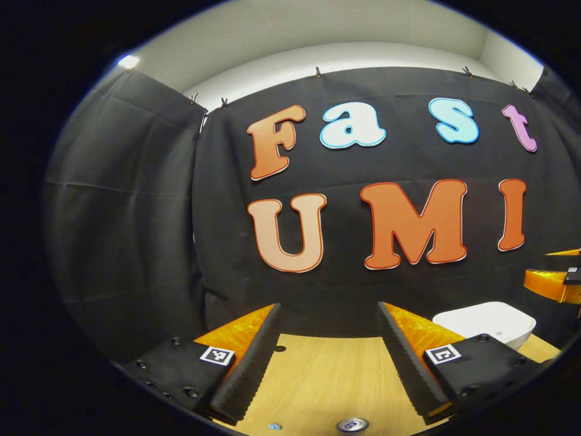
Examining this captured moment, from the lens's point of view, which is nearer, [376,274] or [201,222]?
[376,274]

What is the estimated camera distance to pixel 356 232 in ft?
1.90

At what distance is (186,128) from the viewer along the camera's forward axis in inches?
32.83

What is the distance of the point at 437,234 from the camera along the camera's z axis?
46.0cm

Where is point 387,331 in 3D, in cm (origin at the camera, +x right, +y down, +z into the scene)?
(6.2, 9.1, 10.0)

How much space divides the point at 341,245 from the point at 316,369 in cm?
51.6

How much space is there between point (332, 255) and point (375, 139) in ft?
1.53

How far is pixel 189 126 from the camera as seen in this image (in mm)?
849

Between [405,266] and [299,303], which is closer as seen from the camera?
[405,266]

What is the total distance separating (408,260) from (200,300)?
867 mm

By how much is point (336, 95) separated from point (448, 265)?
82.8cm

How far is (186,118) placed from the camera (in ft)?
2.71

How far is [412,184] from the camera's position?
490 mm

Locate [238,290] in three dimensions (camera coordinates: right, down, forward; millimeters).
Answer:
(-246, 360, 788)

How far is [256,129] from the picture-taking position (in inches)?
30.24

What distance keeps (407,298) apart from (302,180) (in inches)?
23.44

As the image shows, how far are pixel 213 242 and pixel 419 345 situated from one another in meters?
0.84

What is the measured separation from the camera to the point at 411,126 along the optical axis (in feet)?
1.59

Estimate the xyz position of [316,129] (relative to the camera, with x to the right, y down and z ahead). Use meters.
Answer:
(0.082, -0.369, 0.642)

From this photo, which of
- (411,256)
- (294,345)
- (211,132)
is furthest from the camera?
(211,132)

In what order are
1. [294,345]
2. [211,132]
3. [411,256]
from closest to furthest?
[411,256] → [294,345] → [211,132]

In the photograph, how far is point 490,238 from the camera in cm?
36.3

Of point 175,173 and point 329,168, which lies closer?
point 329,168
